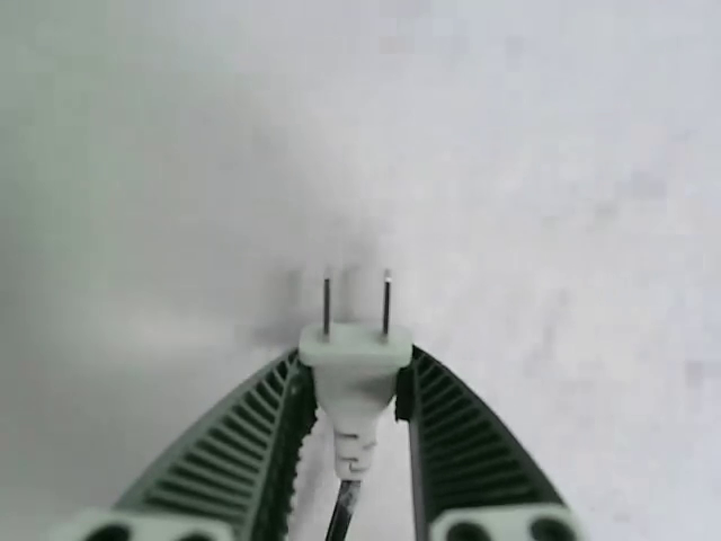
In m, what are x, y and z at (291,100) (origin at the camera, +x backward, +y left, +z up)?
(-0.131, 0.018, 0.044)

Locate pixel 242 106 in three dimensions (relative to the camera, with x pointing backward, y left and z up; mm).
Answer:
(-131, 30, 43)

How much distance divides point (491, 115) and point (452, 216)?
0.095ft

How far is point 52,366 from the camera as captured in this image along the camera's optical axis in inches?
6.44

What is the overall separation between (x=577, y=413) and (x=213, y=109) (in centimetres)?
14.7

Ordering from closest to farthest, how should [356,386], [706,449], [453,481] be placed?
1. [453,481]
2. [356,386]
3. [706,449]

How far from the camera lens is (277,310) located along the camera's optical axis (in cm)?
15.6

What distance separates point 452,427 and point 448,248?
62 millimetres

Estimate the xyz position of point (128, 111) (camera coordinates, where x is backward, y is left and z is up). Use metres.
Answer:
(-0.134, 0.061, 0.042)

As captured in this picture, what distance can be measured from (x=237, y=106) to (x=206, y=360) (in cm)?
7.9

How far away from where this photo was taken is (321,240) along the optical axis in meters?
0.147

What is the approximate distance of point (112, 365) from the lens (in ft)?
0.535

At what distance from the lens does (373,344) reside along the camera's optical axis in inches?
4.79

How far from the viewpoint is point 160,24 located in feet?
0.408

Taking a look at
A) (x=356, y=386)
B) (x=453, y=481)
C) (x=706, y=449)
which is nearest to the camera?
(x=453, y=481)

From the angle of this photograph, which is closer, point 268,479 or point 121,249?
point 268,479

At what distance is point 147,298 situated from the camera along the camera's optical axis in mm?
154

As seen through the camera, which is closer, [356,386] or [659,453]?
[356,386]

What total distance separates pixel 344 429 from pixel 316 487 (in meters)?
0.054

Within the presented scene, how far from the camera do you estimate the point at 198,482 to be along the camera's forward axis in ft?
0.280

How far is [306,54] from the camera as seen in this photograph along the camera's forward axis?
12.8 cm

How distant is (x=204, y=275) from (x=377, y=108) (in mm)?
70

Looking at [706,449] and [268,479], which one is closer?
[268,479]
